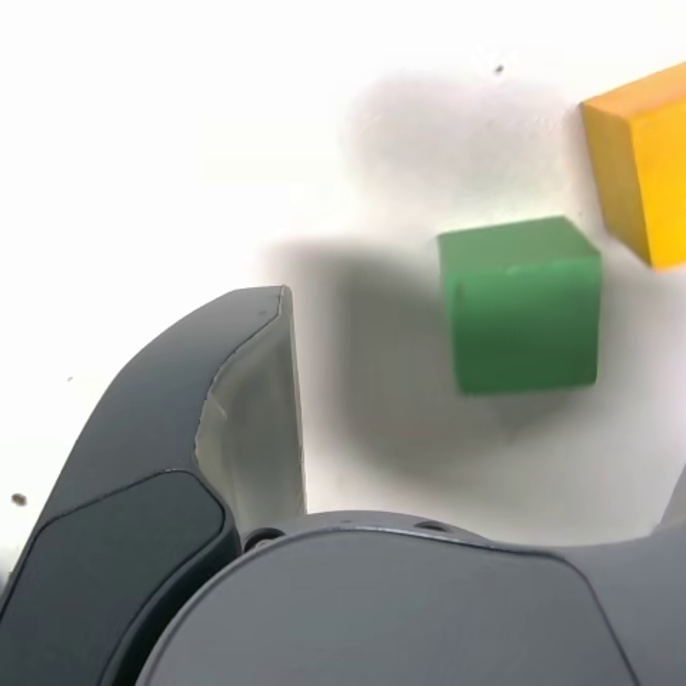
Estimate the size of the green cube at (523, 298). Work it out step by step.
True span ≈ 5.2 cm
Opposite edges: (516, 223), (533, 389)
Apparent span = √((533 − 516)² + (389 − 223)²) = 167 px
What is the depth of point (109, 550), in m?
0.066
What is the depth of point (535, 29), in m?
0.155
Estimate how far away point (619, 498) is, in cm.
22.3
